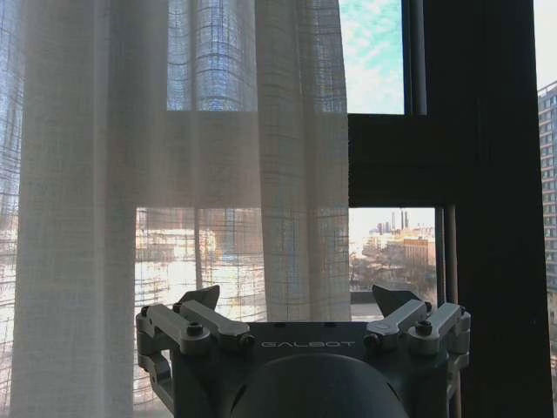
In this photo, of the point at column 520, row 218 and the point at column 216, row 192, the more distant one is the point at column 520, row 218.
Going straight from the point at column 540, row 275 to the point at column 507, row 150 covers 181 mm.
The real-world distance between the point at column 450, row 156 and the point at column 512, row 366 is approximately 303 mm.
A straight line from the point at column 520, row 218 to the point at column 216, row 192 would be 420 mm long.
